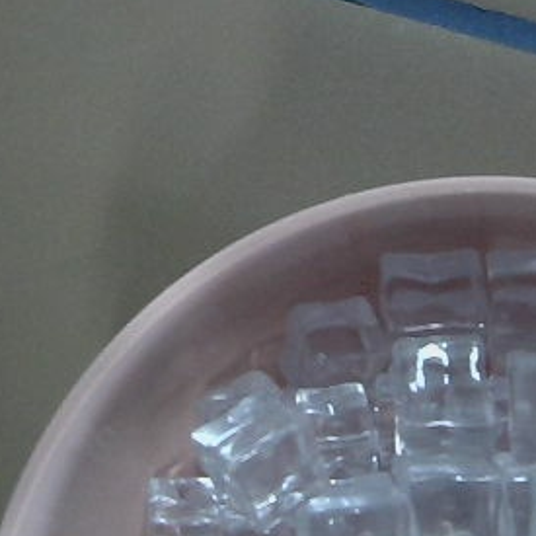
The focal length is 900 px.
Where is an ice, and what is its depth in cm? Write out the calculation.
Position in the image: (334, 342)
Edges: (283, 347), (387, 336)
Size in pixels = √((387 − 283)² + (347 − 336)²) = 105 px
Real size ≈ 2.8 cm
Distance = focal length × real size / size in pixels = 900 × 2.8 / 105 = 24.0 cm
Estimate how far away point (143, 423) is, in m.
0.216
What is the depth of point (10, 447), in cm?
27.6
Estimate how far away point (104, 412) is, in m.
0.188
